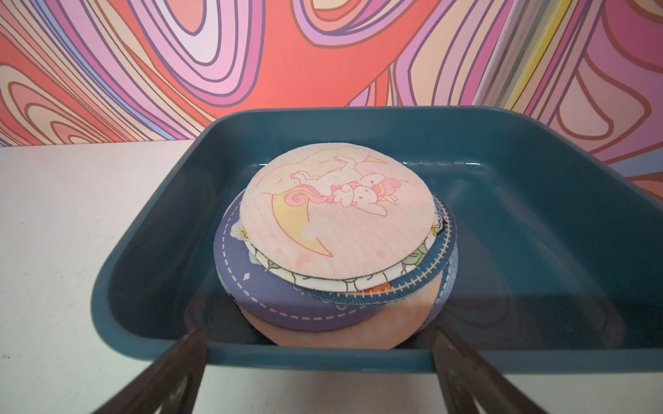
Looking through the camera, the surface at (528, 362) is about 8.8 cm away.
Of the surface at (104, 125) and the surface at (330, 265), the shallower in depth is the surface at (330, 265).
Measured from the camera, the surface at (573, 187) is 20.2 cm away.
